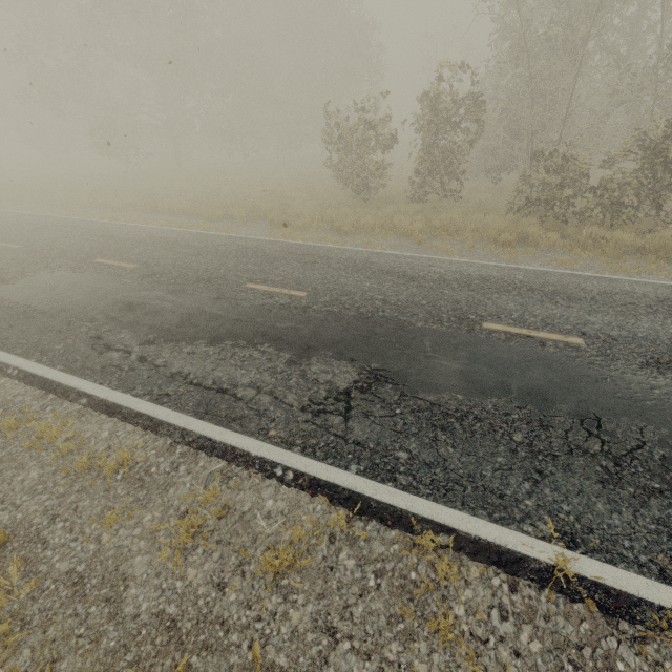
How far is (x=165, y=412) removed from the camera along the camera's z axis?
445 centimetres

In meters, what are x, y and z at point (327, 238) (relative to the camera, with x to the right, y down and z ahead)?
(-0.29, -3.19, 11.04)

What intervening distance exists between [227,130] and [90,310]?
25.2m

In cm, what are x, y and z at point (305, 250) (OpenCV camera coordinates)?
(-90, -249, 978)

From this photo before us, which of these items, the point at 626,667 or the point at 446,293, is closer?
the point at 626,667

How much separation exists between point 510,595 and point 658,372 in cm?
401

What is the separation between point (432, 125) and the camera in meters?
12.3

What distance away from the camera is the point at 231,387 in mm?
4758

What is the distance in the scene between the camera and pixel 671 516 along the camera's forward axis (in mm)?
3107

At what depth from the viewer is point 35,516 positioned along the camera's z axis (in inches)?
136

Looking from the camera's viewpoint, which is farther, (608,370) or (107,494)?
(608,370)

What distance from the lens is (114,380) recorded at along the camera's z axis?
5.00 metres

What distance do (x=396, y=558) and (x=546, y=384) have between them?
122 inches

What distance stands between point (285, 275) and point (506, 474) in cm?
613

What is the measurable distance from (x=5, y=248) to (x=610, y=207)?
18.7 m

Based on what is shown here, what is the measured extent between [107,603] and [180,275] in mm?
6743

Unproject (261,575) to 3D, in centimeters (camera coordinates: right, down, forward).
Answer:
(-65, 211, 295)

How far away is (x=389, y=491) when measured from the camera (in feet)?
11.2

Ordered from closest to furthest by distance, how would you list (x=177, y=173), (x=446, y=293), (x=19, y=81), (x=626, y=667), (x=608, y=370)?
(x=626, y=667)
(x=608, y=370)
(x=446, y=293)
(x=177, y=173)
(x=19, y=81)

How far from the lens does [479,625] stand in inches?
103

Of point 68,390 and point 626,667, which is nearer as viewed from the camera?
point 626,667

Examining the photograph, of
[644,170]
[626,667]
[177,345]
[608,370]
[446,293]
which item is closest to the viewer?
[626,667]

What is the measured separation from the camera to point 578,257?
9.29m
